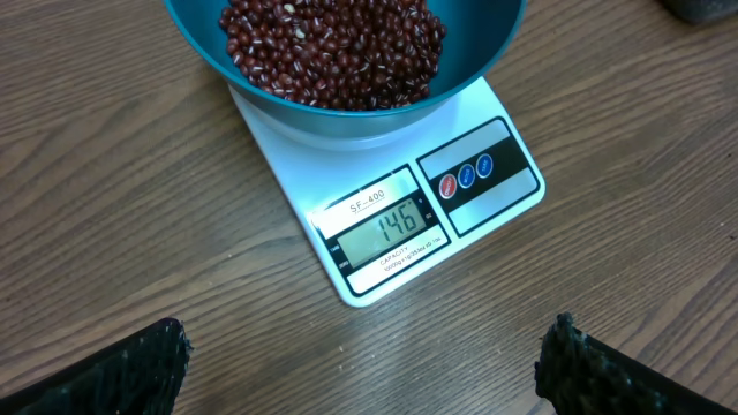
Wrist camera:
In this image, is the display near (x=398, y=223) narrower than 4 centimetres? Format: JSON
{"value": true}

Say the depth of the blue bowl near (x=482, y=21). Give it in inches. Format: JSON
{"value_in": 8.0}

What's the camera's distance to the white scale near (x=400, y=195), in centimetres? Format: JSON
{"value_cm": 22.7}

